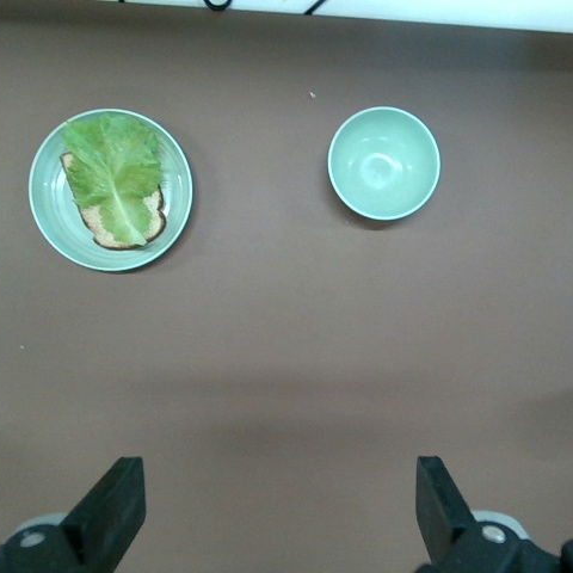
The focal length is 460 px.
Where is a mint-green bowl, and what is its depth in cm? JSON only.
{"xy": [384, 152], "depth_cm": 58.5}
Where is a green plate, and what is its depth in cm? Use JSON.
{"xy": [56, 214], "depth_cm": 57.7}
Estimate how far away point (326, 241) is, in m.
0.603
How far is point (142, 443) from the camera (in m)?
0.601
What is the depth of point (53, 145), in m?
0.568
